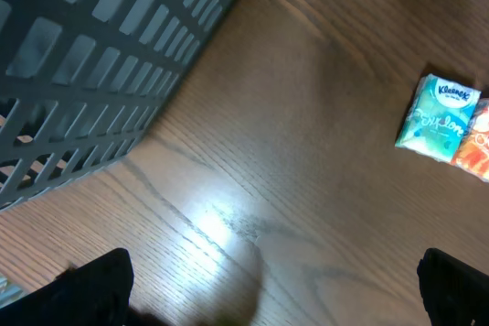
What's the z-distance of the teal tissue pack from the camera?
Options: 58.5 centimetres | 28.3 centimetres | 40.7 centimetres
28.3 centimetres
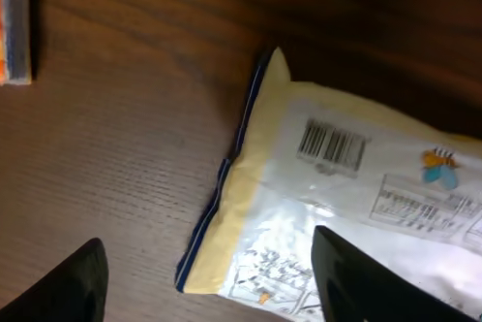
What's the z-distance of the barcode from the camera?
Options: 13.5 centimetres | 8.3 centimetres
13.5 centimetres
